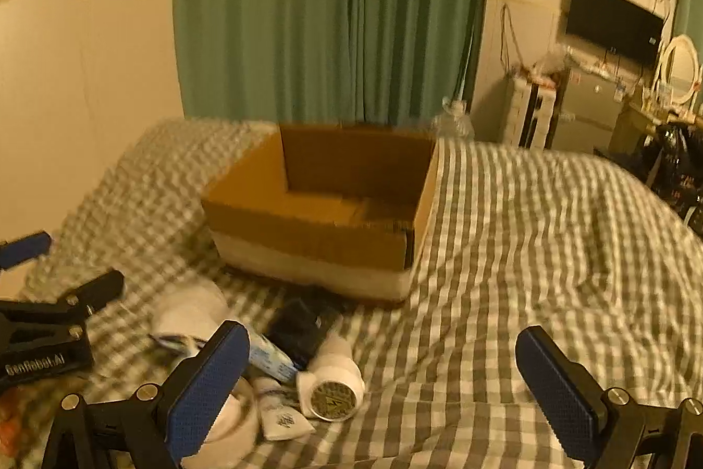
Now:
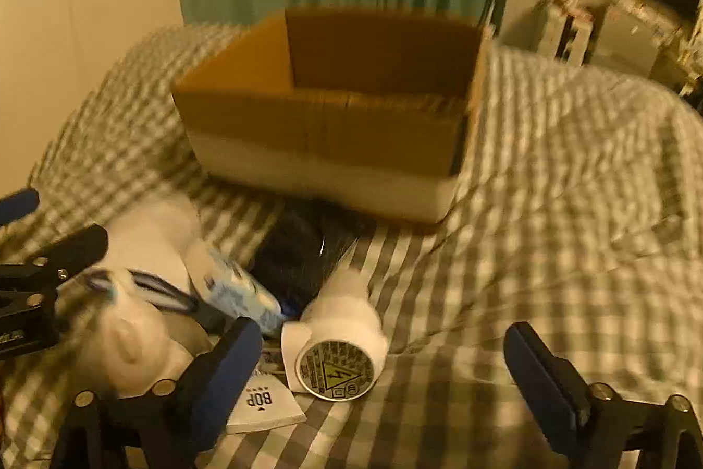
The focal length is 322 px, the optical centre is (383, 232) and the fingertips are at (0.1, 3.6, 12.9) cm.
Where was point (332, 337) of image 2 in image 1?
[329, 379]
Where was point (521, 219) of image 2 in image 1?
[464, 294]
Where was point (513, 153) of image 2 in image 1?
[462, 240]
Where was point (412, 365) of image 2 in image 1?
[381, 395]
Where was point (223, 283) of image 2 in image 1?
[256, 346]
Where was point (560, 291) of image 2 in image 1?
[486, 342]
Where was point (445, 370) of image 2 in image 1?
[402, 396]
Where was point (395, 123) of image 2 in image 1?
[365, 238]
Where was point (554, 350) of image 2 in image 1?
[477, 379]
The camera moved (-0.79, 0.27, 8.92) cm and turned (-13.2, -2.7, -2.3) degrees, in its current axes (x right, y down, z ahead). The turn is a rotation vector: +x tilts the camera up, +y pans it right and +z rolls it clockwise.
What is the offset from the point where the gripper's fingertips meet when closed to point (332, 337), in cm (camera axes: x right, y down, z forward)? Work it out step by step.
Same point in image 1: (329, 379)
Lens distortion: too large to triangulate
Depth ≈ 14.3 cm
Right of the camera ≈ -2.4 cm
Down from the camera ≈ 4.9 cm
Offset = (right, down, depth) - fingertips = (-2.4, 4.9, 14.3) - (0.1, 3.6, 12.9) = (-2.5, 1.3, 1.4) cm
Between the fingers? maybe
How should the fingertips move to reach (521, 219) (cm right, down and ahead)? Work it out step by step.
Same point in image 1: (464, 294)
Lens distortion: too large to triangulate
Depth ≈ 22.3 cm
Right of the camera ≈ 10.3 cm
Down from the camera ≈ -0.9 cm
Offset = (right, down, depth) - fingertips = (10.3, -0.9, 22.3) - (0.1, 3.6, 12.9) = (10.2, -4.5, 9.4) cm
Between the fingers? no
